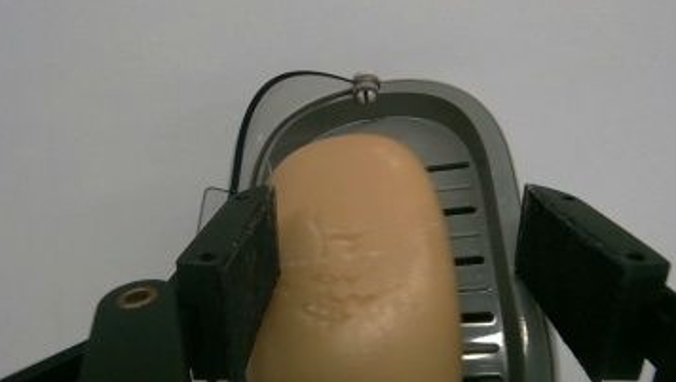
Locate a small screw with one point. Answer in JSON.
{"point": [363, 84]}
Is point (650,312) less than 30mm away from where the picture was taken? Answer in JSON.
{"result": false}
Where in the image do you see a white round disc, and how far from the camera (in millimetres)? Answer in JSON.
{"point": null, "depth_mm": null}
Looking at this photo, what's the depth of point (244,331) in millimetres? Answer in JSON.
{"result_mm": 73}
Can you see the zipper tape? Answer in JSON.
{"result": false}
Identify the one closer to the camera: point (219,23) or the soap dish seen at (483,152). Answer in JSON.
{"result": "soap dish seen at (483,152)"}
